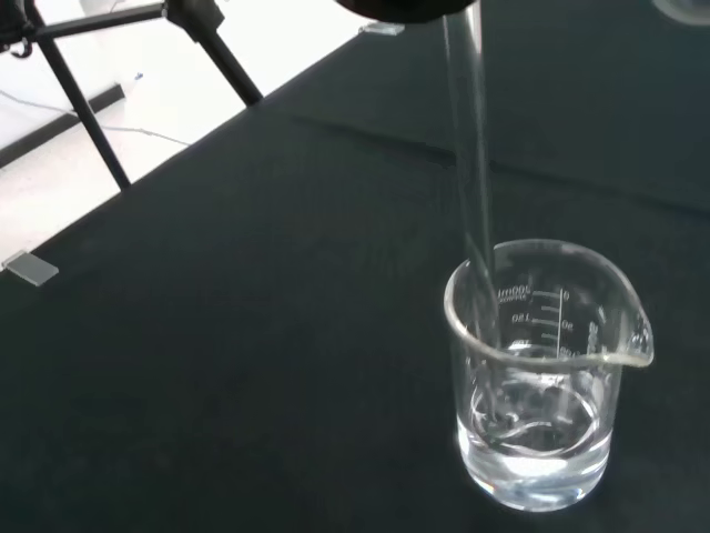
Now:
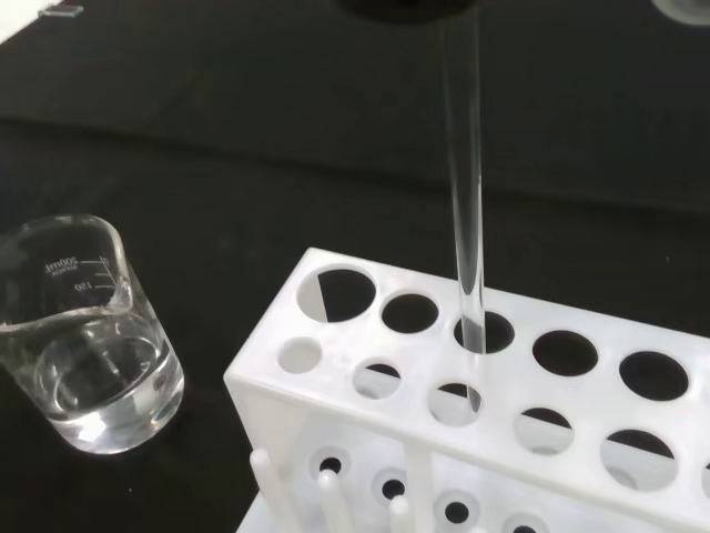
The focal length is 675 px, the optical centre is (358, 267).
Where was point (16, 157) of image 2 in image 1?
[360, 167]
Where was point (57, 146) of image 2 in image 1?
[400, 160]
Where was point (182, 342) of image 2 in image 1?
hidden
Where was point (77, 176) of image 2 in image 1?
[427, 193]
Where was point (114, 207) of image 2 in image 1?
[473, 231]
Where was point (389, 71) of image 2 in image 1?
out of view
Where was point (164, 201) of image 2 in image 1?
[528, 232]
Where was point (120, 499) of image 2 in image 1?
out of view
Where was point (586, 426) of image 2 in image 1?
out of view
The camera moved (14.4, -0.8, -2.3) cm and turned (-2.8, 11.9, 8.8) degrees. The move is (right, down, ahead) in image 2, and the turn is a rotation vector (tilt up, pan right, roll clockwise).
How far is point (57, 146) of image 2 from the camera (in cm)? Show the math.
Match in image 1: (400, 160)
Lens distortion: small
Corrected for the turn = (400, 160) rotated by (2.8, -11.9, -8.8) degrees = (239, 130)
Shift in x = 239 - 57 = 182 px
Pixels from centre = 239 - 358 = -119 px
Depth = (focal length * move right - pixels from centre * move ahead) / shift = (675 * 14.4 - (-119) * (-2.3)) / 182 = (9720 - 273.7) / 182 = 9446.3 / 182 = 51.9 cm
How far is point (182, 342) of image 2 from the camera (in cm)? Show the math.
Match in image 1: hidden, so can't triangulate
Depth by eye ~ 37.5 cm
